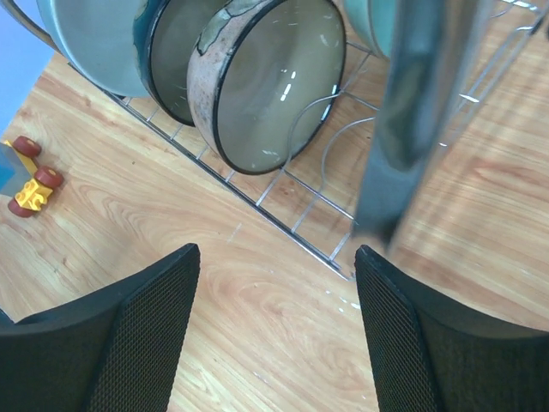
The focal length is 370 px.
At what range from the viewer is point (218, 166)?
38.2 cm

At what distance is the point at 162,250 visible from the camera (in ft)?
1.245

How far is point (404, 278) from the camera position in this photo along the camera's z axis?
0.104m

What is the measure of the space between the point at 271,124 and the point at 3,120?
47.6cm

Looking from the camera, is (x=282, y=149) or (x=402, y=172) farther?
(x=282, y=149)

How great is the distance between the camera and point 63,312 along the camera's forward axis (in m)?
0.081

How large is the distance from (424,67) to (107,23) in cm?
29.5

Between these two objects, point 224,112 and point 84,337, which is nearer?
point 84,337

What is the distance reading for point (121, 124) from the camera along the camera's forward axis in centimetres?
44.4

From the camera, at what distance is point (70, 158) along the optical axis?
45.9 centimetres

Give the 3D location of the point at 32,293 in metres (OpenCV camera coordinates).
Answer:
(-0.273, 0.099, 0.425)

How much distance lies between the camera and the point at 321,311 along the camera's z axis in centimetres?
30.9

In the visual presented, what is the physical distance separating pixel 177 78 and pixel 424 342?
0.850 ft

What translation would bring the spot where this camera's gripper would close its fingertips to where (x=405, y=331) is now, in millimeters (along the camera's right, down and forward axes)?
(29, 10, -67)

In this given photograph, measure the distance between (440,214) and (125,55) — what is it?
295 mm

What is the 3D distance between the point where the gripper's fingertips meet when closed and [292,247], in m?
0.185

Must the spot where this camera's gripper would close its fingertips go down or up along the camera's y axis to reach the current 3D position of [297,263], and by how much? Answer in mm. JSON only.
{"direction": "down", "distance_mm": 32}

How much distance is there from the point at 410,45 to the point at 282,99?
0.727ft

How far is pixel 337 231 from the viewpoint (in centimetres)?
32.2

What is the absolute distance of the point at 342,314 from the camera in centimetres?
30.3

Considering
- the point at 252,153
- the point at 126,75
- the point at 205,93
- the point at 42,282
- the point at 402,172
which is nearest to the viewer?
the point at 402,172

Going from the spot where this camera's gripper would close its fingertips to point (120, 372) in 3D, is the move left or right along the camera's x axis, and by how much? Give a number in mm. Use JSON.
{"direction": "left", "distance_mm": 35}

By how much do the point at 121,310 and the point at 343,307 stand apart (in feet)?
0.808

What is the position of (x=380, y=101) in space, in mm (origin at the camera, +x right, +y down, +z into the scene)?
(99, -97, 337)

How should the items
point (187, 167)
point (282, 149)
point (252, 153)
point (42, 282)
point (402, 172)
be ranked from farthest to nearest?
point (42, 282), point (187, 167), point (282, 149), point (252, 153), point (402, 172)

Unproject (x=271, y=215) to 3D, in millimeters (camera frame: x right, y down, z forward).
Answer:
(-2, 8, 345)

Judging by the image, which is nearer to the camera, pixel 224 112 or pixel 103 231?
pixel 224 112
